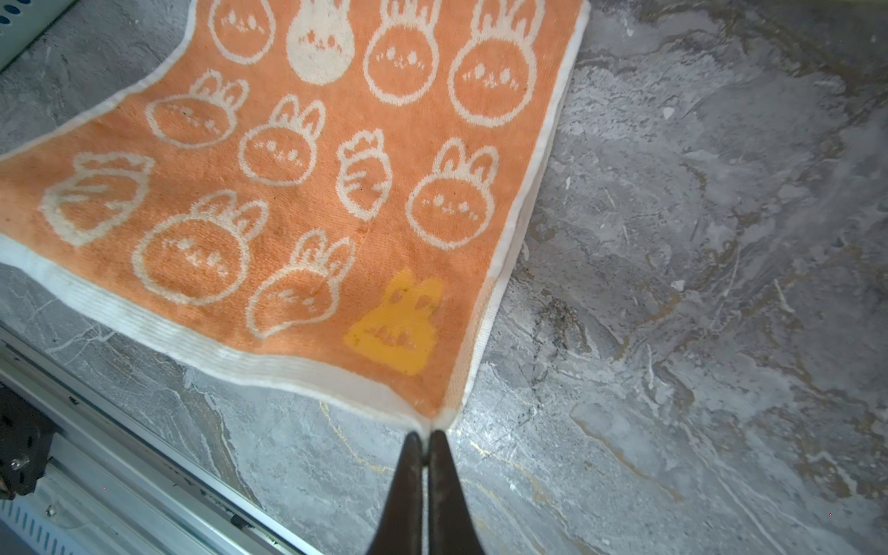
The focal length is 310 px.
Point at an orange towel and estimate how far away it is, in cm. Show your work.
Location: (279, 212)
Opposite edges: (104, 102), (526, 225)
Apparent size = sqrt((526 - 104)^2 + (225 - 102)^2) = 440 px
Real size: about 26.5 cm
Depth = focal length * real size / apparent size = 310 * 26.5 / 440 = 18.7 cm
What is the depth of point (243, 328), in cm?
14.9
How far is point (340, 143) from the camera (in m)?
0.198
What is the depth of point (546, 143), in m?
0.173
